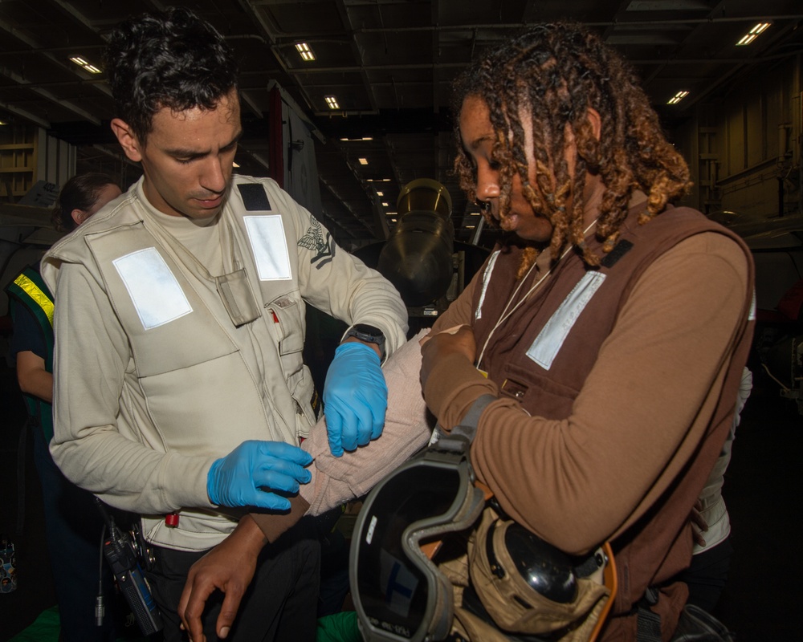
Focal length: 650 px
estimated width of the blue nitrile glove @ (354, 397) (mm) ... 80
the blue nitrile glove @ (354, 397) depth estimate (mm) ... 809
viewer distance to the white reflective tape square @ (564, 320) (mm) ... 654
